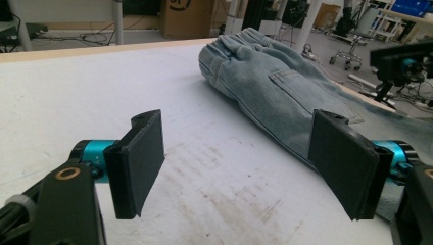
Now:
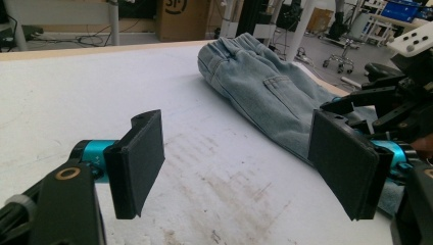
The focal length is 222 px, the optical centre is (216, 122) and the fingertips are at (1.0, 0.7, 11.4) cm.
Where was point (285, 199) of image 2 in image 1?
[296, 219]
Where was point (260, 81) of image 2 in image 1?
[266, 76]
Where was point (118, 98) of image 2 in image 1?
[116, 102]
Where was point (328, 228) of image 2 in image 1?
out of view
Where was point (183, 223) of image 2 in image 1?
out of view
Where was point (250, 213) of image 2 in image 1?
[258, 237]
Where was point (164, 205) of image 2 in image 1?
[162, 229]
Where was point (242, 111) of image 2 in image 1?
[249, 115]
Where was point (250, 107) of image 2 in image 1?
[258, 109]
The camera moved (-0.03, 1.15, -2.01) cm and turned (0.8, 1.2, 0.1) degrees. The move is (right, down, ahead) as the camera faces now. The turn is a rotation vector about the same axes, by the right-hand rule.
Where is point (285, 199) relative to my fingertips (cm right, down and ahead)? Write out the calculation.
In image 1: (296, 219)
Lens distortion: small
Without the rotation = (296, 219) rotated by (-0.8, -1.2, -0.1) degrees = (291, 222)
Disparity in y = 222 - 199 = 23 px
Pixels from centre = 222 - 122 = 100 px
Depth = (focal length · move down - pixels from centre · move ahead) / disparity = (222 · 1.15 - 100 · (-2.01)) / 23 = (255.3 - (-201)) / 23 = 456.3 / 23 = 19.8 cm
Right of the camera = (x - centre x) · depth / focal length = (285 - 216) · 19.8 / 222 = 6.2 cm
Down from the camera = (y - centre y) · depth / focal length = (199 - 122) · 19.8 / 222 = 6.9 cm
Offset = (right, down, depth) - fingertips = (6.2, 6.9, 19.8) - (1.0, 0.7, 11.4) = (5.2, 6.2, 8.4) cm
Between the fingers? no
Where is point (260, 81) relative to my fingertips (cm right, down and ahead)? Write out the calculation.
In image 1: (266, 76)
Lens distortion: small
Without the rotation = (266, 76) rotated by (-0.8, -1.2, -0.1) degrees = (261, 79)
Disparity in y = 79 - 81 = -2 px, too small to triangulate
Depth ≈ 31.0 cm
Right of the camera = (x - centre x) · depth / focal length = (260 - 216) · 31.0 / 222 = 6.1 cm
Down from the camera = (y - centre y) · depth / focal length = (81 - 122) · 31.0 / 222 = -5.7 cm
Offset = (right, down, depth) - fingertips = (6.1, -5.7, 31.0) - (1.0, 0.7, 11.4) = (5.1, -6.4, 19.6) cm
Between the fingers? no
